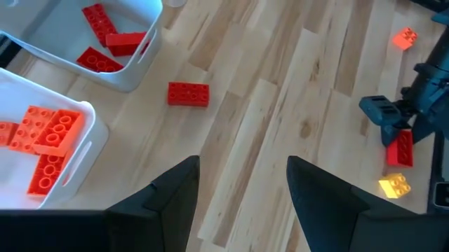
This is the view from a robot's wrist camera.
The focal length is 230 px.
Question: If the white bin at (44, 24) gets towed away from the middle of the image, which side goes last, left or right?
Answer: Right

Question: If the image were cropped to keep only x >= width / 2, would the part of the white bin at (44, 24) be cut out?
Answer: Yes

